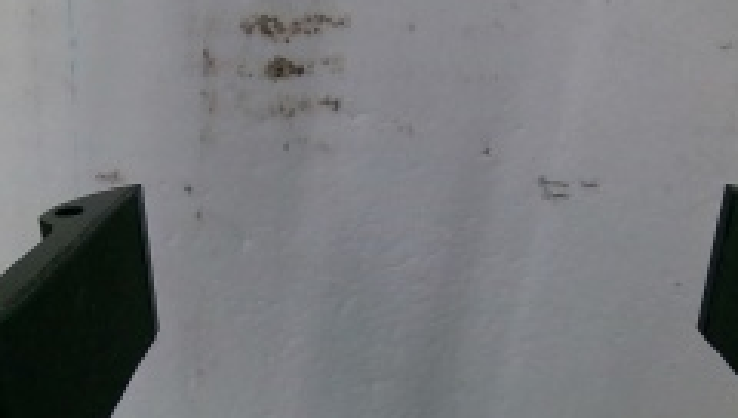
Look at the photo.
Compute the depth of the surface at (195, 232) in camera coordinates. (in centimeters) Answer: 19.6
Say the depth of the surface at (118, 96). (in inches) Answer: 7.4
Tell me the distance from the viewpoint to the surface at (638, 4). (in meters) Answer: 0.172
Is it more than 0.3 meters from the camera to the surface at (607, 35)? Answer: No.
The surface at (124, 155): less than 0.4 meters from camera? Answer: Yes.
